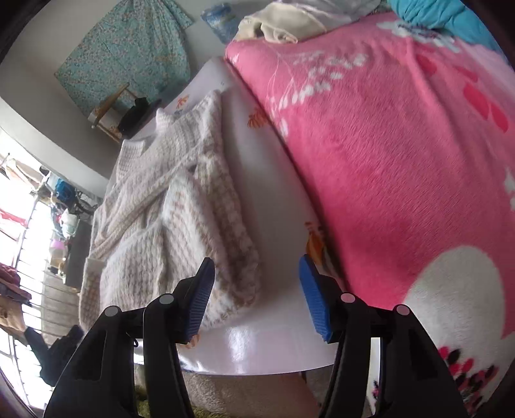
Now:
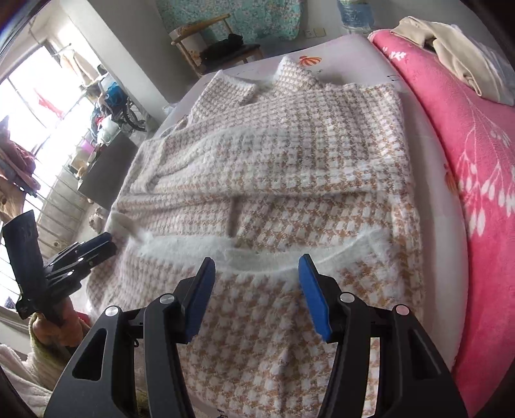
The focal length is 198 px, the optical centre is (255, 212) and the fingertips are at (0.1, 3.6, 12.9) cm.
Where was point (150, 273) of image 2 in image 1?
[112, 274]
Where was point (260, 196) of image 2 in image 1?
[152, 202]
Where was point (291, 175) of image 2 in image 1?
[157, 181]
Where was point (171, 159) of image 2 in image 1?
[112, 210]
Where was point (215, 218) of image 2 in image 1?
[136, 227]
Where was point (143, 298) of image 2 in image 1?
[113, 292]
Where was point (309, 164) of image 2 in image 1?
[166, 170]
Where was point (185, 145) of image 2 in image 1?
[117, 199]
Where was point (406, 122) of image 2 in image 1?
[223, 109]
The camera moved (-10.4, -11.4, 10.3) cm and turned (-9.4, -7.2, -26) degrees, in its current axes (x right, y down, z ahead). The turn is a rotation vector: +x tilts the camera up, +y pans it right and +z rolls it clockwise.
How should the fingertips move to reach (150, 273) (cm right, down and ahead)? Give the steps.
Match in image 1: (112, 274)
Lens distortion: too large to triangulate
Depth by eye: about 18.9 cm
Right of the camera: about -11.5 cm
Down from the camera: about 6.7 cm
Offset = (right, down, depth) - fingertips = (-11.5, 6.7, 18.9) - (0.1, 3.6, 12.9) = (-11.6, 3.1, 6.0) cm
Would the fingertips close on that exact spot? no
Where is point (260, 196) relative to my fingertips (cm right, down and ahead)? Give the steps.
Match in image 1: (152, 202)
Lens distortion: too large to triangulate
Depth by eye: about 20.2 cm
Right of the camera = (x - centre x) * depth / focal length = (260 - 255) * 20.2 / 198 = 0.5 cm
Down from the camera = (y - centre y) * depth / focal length = (196 - 212) * 20.2 / 198 = -1.6 cm
Offset = (right, down, depth) - fingertips = (0.5, -1.6, 20.2) - (0.1, 3.6, 12.9) = (0.4, -5.2, 7.3) cm
Would the fingertips close on that exact spot? no
